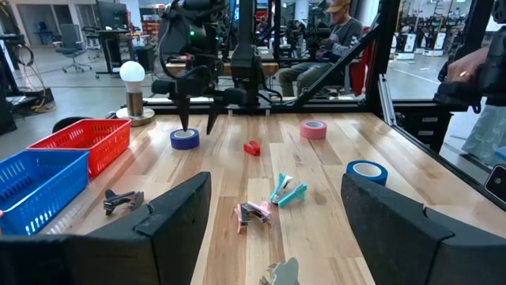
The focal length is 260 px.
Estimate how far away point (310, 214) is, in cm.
35.8
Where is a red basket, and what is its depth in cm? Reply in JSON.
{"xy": [87, 138], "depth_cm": 54.3}
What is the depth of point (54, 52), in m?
4.586
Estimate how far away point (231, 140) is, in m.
0.584
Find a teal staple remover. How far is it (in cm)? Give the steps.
Pixel: (281, 197)
Endpoints: (275, 188), (303, 199)
Size in pixels = √((303 - 275)² + (199 - 188)²) = 30 px
Physical size ≈ 4.5 cm
Depth = focal length × physical size / size in pixels = 260 × 4.5 / 30 = 39.0 cm
